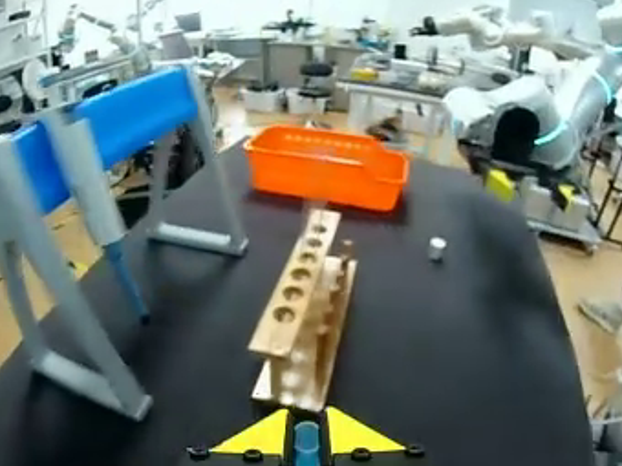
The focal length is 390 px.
Query: distance from camera to the spot at (119, 362)?
A: 19.7cm
B: 30.3cm
Result: B
Query: Give me the depth of the spot at (551, 300).
A: 50.4cm
B: 72.5cm
Result: A
Query: Depth estimate for the spot at (156, 178), please.
A: 52.4cm
B: 91.6cm
Result: A
Query: How far away from the viewer does the spot at (152, 388) sit?
A: 16.4cm
B: 3.5cm
C: 35.6cm
D: 7.6cm
Result: C
Query: Using depth, how far is the spot at (119, 362) from the spot at (551, 300)?
A: 95.3cm
B: 57.4cm
Result: B
Query: Can you tell how far the spot at (273, 11) is from the camera?
A: 129.3cm
B: 488.0cm
C: 947.9cm
D: 251.2cm
Result: B
Query: Depth of the spot at (99, 57) from the viewer?
A: 304.1cm
B: 545.3cm
Result: A
